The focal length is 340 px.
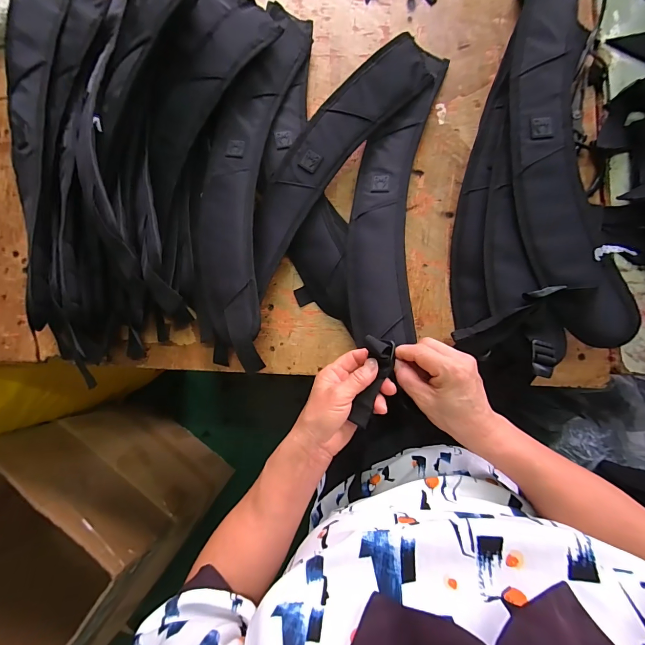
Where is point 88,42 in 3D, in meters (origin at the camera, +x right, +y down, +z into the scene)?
(-0.306, -0.366, 0.445)

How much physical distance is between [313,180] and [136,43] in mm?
250

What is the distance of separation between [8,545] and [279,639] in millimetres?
1094

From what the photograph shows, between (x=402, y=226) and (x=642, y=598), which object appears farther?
(x=402, y=226)

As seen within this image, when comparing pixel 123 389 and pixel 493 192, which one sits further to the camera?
pixel 123 389

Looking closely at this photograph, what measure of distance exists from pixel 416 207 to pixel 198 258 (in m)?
0.30

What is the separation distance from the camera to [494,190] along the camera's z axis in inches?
16.23

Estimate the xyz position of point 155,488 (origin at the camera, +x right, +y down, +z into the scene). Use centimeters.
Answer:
(-39.9, 39.6, 81.1)

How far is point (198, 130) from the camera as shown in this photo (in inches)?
16.96

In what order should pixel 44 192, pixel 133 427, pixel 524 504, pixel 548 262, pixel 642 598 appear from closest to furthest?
1. pixel 642 598
2. pixel 524 504
3. pixel 548 262
4. pixel 44 192
5. pixel 133 427

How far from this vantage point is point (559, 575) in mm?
214

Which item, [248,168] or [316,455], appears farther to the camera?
[248,168]

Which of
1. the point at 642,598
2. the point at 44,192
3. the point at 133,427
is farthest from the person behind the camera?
the point at 133,427

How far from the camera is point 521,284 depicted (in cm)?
39.4

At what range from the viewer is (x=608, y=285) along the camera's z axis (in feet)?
1.17

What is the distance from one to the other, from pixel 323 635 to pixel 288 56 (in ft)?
2.02

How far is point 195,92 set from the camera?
0.43m

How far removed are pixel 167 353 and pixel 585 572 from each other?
0.47 m

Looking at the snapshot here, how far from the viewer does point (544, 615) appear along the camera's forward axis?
0.18 metres

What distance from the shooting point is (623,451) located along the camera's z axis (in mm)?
902

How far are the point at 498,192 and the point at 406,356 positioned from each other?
238 millimetres

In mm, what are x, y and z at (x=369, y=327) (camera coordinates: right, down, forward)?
(55, 5, 400)

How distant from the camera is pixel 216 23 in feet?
1.46
